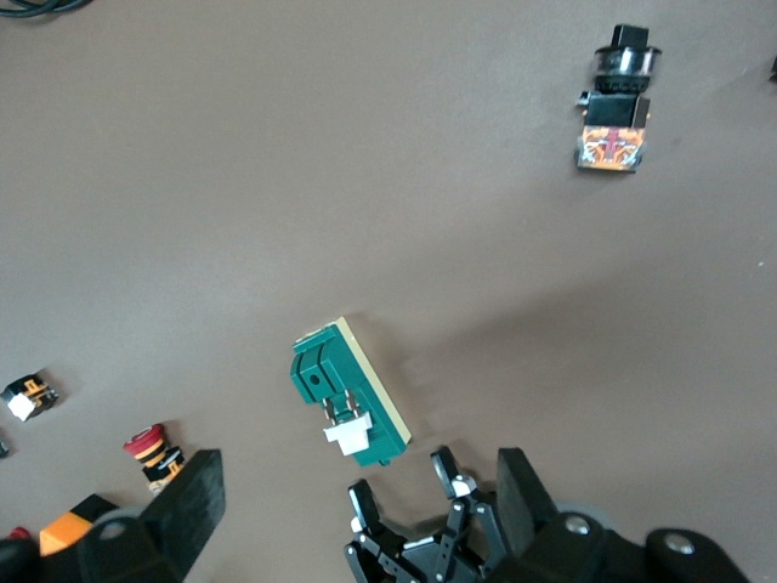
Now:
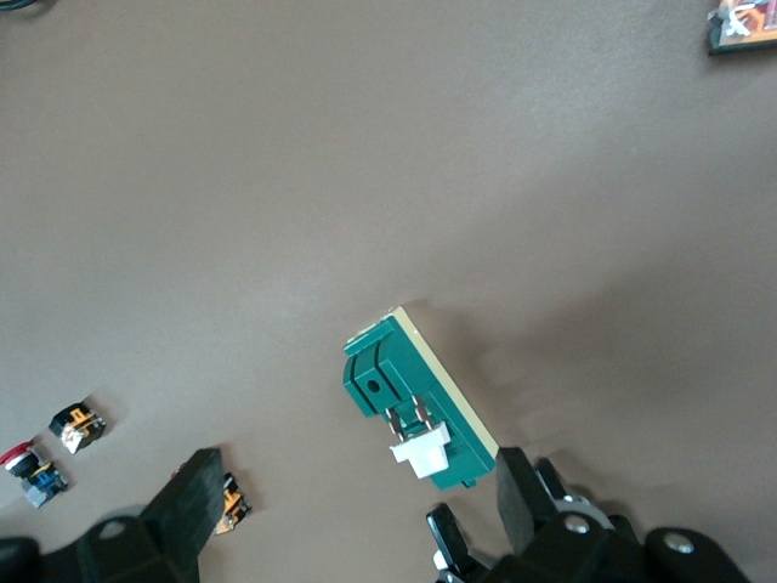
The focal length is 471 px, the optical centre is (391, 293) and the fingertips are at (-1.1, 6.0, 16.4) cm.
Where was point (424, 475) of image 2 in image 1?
[349, 453]
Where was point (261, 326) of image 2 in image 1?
[221, 321]
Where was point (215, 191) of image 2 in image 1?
[191, 201]
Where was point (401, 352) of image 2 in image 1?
[339, 354]
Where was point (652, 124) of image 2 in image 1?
[538, 205]
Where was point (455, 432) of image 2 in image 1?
[377, 421]
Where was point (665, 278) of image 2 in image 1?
[544, 313]
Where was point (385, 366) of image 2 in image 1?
[326, 364]
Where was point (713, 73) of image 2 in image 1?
[578, 178]
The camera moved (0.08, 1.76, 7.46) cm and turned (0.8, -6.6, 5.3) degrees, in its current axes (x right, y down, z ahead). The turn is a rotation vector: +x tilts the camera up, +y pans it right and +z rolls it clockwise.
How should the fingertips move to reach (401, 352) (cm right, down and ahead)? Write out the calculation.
Match in image 1: (339, 354)
Lens distortion: small, but the point shifts too little to triangulate reliably
Depth by eye ≈ 28.9 cm
Right of the camera = (x - centre x) * depth / focal length = (401 - 391) * 28.9 / 471 = 0.6 cm
Down from the camera = (y - centre y) * depth / focal length = (352 - 293) * 28.9 / 471 = 3.6 cm
From the fingertips = (right, down, depth) - fingertips = (0.6, 3.6, 28.9) - (-1.1, 6.0, 16.4) = (1.7, -2.4, 12.5) cm
Between the fingers? no
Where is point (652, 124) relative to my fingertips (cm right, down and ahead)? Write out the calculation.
Match in image 1: (538, 205)
Lens distortion: small
Corrected for the turn = (538, 205) rotated by (-0.8, 6.6, -5.3) degrees = (590, 192)
Parallax in y = 192 - 124 = 68 px
Pixels from centre = 192 - 293 = -101 px
Depth = (focal length * move down - pixels from centre * move ahead) / parallax = (471 * 1.76 - (-101) * 7.46) / 68 = (828.96 - (-753.46)) / 68 = 1582.42 / 68 = 23.3 cm
Right of the camera ≈ 13.1 cm
Down from the camera ≈ -8.4 cm
From the fingertips = (right, down, depth) - fingertips = (13.1, -8.4, 23.3) - (-1.1, 6.0, 16.4) = (14.2, -14.4, 6.9) cm
Between the fingers? no
